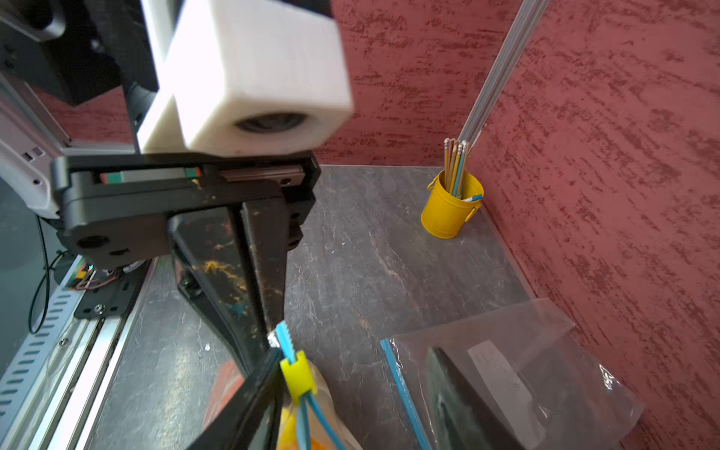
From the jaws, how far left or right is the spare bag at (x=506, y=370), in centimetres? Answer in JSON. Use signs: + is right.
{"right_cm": 24.9}
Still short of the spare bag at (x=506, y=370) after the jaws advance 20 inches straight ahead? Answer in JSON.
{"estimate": false}
